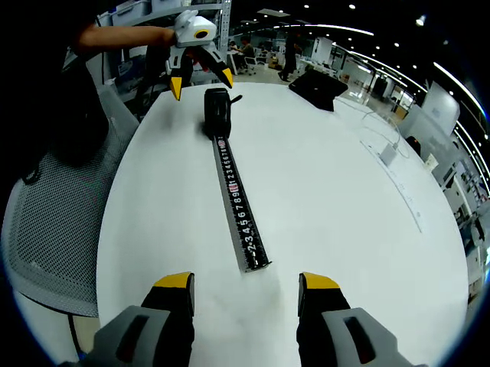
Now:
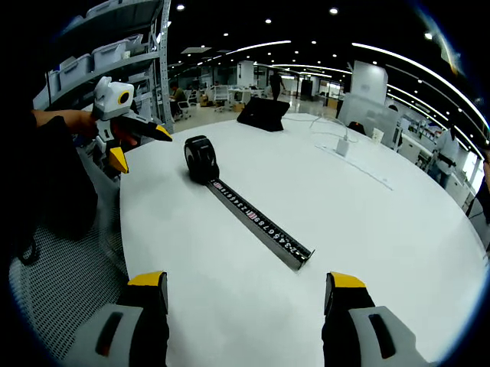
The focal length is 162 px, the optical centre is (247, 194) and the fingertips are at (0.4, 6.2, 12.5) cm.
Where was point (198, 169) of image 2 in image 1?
[209, 122]
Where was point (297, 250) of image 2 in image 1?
[255, 250]
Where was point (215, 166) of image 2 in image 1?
[228, 122]
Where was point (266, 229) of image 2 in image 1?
[238, 210]
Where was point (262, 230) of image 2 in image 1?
[232, 209]
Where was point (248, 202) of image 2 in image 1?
[238, 171]
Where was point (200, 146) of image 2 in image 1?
[216, 99]
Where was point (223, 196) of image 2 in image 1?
[218, 157]
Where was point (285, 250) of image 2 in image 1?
[242, 244]
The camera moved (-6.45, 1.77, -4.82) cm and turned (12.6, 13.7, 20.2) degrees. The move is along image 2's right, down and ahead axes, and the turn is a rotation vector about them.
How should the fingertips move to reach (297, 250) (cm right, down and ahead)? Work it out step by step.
Same point in image 1: (255, 250)
Lens distortion: small
Corrected for the turn = (255, 250) rotated by (-12.6, -13.7, -20.2) degrees = (243, 293)
Parallax in x = 243 − 297 = -54 px
Pixels from centre = 243 − 247 = -4 px
Depth = (focal length × move right − pixels from centre × move ahead) ÷ parallax = (162 × (-6.45) − (-4) × (-4.82)) ÷ (-54) = (-1044.9 − 19.28) ÷ (-54) = -1064.18 ÷ (-54) = 19.7 cm
Right of the camera ≈ 6.6 cm
Down from the camera ≈ 7.4 cm
From the fingertips = (right, down, depth) − fingertips = (6.6, 7.4, 19.7) − (0.4, 6.2, 12.5) = (6.2, 1.2, 7.2) cm
If I closed now, would that point be between the fingertips? no
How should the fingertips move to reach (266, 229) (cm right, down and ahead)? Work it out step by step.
Same point in image 1: (238, 210)
Lens distortion: small
Corrected for the turn = (238, 210) rotated by (-12.6, -13.7, -20.2) degrees = (210, 258)
Parallax in x = 210 − 266 = -56 px
Pixels from centre = 210 − 247 = -37 px
Depth = (focal length × move right − pixels from centre × move ahead) ÷ parallax = (162 × (-6.45) − (-37) × (-4.82)) ÷ (-56) = (-1044.9 − 178.34) ÷ (-56) = -1223.24 ÷ (-56) = 21.8 cm
Right of the camera ≈ 2.7 cm
Down from the camera ≈ 4.9 cm
From the fingertips = (right, down, depth) − fingertips = (2.7, 4.9, 21.8) − (0.4, 6.2, 12.5) = (2.3, -1.3, 9.3) cm
If I closed now, would that point be between the fingertips? no
